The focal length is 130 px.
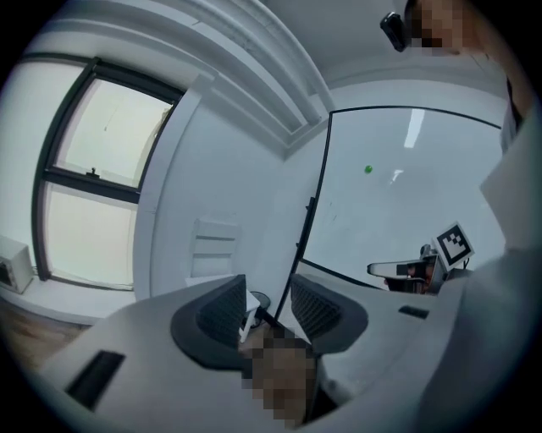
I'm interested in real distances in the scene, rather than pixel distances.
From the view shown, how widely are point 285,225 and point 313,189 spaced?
1.311 feet

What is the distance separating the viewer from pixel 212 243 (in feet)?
2.939

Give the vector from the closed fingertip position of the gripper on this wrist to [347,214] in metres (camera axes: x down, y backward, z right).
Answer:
(-0.047, -0.430, 0.351)

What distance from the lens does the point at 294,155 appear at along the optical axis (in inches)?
48.46

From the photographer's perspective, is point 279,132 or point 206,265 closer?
point 206,265

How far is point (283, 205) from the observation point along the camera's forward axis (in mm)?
1199

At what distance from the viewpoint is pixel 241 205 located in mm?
1037

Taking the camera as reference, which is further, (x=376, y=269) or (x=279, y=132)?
(x=279, y=132)

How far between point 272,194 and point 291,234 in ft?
1.479

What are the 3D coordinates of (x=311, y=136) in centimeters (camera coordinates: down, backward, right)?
(-76.8, -114.1, 41.2)

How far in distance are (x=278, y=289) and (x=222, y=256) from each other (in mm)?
574

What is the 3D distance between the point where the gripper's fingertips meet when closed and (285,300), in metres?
0.721

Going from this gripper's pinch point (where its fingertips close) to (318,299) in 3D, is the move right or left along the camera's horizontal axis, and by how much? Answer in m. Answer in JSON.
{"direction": "right", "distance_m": 0.021}

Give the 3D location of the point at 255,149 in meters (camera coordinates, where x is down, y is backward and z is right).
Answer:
(-0.551, -1.033, -0.126)

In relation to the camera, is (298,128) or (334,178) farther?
(298,128)

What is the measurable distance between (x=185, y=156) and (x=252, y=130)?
1.947ft

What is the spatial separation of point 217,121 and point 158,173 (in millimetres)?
533

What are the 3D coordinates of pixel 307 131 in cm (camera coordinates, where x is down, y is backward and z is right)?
(-85.2, -117.6, 39.4)

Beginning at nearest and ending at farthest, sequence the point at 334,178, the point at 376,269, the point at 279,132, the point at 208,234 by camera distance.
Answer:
the point at 376,269 < the point at 334,178 < the point at 208,234 < the point at 279,132

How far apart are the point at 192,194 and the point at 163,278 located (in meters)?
0.616

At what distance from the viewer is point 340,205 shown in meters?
0.567

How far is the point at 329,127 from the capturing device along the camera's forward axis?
2.160ft

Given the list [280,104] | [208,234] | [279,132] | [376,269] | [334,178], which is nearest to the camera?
[376,269]

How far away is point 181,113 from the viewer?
56.6cm

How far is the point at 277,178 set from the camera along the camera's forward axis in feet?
4.197

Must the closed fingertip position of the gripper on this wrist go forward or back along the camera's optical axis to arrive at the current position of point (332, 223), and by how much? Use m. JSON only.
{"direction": "forward", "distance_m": 0.469}

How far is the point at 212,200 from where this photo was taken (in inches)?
33.63
